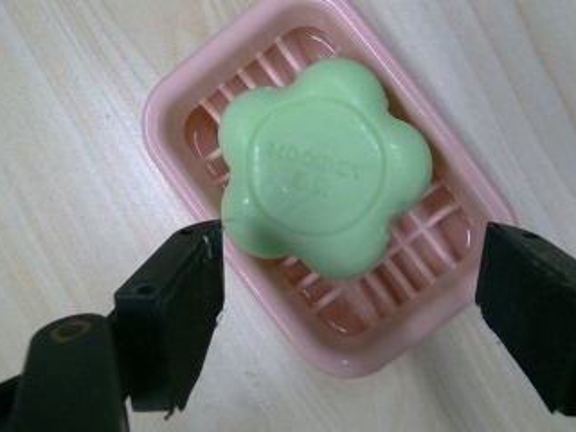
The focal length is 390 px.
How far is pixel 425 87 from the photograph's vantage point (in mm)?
153

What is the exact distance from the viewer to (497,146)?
0.149 metres

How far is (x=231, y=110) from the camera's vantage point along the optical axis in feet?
0.376

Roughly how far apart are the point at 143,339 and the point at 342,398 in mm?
119

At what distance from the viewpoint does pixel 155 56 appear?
0.170m

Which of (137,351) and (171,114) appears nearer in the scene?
(137,351)

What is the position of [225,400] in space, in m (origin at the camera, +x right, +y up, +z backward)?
(-0.026, -0.079, -0.169)

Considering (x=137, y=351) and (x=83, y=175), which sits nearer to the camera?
(x=137, y=351)

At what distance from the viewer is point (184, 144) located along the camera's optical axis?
0.139m

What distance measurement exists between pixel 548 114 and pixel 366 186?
9.4cm

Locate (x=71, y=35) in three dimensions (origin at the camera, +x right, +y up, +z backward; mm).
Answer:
(-94, 79, -176)

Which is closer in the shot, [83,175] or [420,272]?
[420,272]

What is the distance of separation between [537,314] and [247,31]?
0.118 metres

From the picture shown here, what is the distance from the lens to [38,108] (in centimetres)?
17.9

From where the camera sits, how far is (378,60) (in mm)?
125

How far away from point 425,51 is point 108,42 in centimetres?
13.4

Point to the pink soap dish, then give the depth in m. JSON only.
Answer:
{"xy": [202, 99], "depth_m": 0.140}

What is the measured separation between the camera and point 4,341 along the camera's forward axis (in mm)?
184

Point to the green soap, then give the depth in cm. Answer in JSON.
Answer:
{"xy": [323, 166], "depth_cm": 10.8}
